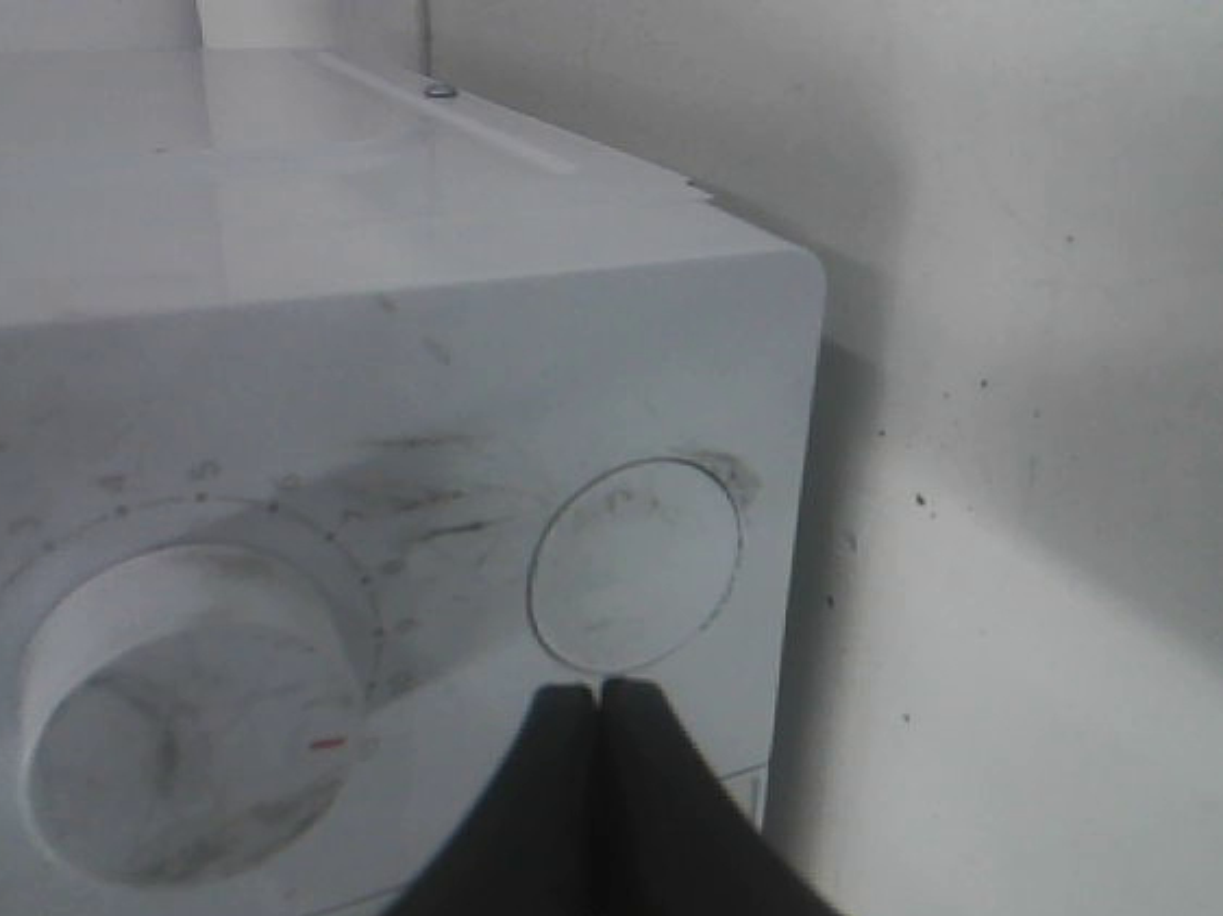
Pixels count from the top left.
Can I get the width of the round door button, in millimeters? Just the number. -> 36
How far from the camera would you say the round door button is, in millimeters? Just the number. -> 160
